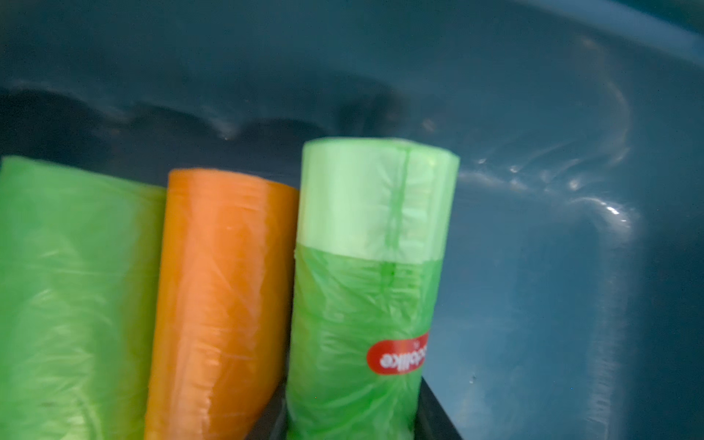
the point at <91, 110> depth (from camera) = 9.3 cm
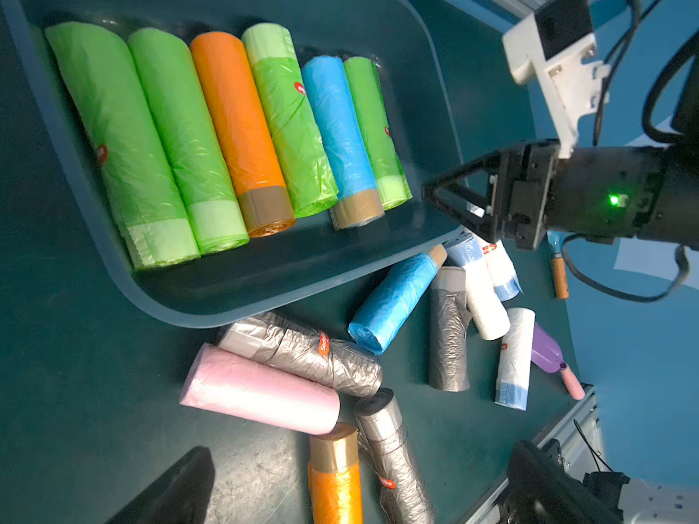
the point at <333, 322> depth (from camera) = 31.0 cm
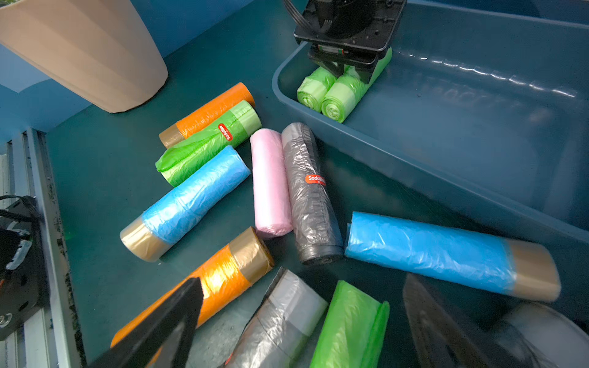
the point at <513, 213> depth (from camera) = 15.9 cm
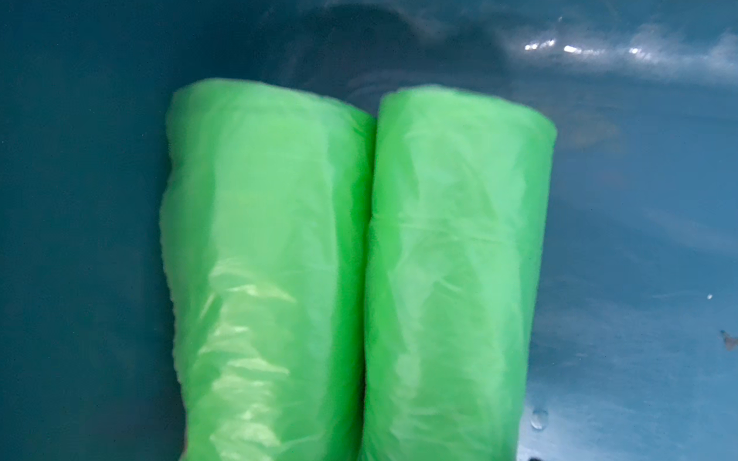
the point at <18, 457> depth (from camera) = 7.6 cm
